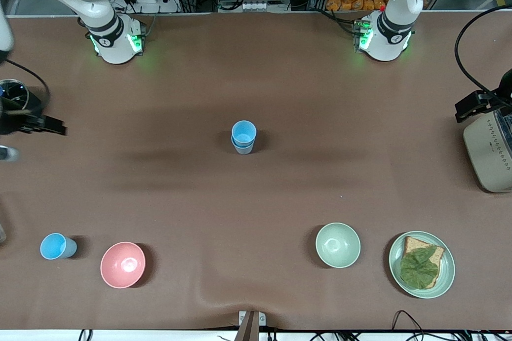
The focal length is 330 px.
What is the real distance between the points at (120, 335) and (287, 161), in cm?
74.3
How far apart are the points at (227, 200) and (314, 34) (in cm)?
75.4
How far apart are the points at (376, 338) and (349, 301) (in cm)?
12.2
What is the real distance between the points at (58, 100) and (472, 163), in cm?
150.1
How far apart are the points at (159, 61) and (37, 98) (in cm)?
47.4
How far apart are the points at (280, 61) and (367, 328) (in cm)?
95.3
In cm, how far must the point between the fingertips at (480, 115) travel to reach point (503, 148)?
41.9
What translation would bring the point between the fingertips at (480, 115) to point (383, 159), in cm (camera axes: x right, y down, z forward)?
-0.7, 8.5, 45.9
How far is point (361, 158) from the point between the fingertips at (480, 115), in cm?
47.6
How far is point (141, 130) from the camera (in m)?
1.18
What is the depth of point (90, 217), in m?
1.07
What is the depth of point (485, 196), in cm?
107.1
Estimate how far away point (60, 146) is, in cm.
116.3
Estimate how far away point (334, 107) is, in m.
1.19
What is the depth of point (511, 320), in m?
0.94
